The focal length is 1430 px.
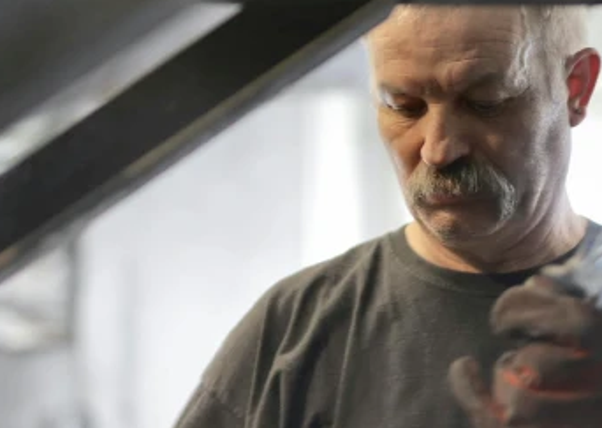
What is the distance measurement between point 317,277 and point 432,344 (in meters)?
0.13

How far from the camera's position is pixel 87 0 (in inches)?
19.7

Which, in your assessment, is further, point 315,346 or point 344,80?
point 344,80

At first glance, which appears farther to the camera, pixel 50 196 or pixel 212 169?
pixel 212 169

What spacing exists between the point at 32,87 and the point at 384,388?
739 millimetres

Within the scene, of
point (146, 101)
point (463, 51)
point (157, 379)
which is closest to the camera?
point (146, 101)

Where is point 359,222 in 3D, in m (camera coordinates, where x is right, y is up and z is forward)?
(0.09, -0.01, 2.18)

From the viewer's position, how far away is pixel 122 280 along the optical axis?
90.8 inches

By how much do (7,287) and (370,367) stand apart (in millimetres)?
1117

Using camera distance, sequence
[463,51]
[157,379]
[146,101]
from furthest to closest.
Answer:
[157,379] > [463,51] > [146,101]

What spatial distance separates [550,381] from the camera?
0.99 m

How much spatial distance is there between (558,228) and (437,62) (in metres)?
0.19

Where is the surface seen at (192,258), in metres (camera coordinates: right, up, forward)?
(-0.17, -0.07, 2.24)

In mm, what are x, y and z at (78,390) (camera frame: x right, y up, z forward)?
(-339, -270, 2226)

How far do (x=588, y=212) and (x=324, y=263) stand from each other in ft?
0.80

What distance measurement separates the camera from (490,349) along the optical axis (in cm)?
118

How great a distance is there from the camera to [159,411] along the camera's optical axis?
7.41 feet

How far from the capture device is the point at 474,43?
116cm

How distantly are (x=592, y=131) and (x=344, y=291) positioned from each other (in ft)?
1.04

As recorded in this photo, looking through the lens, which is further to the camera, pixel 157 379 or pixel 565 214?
pixel 157 379

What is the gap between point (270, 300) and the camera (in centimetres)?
127

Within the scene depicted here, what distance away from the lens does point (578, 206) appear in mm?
1276

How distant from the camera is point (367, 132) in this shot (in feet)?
7.56
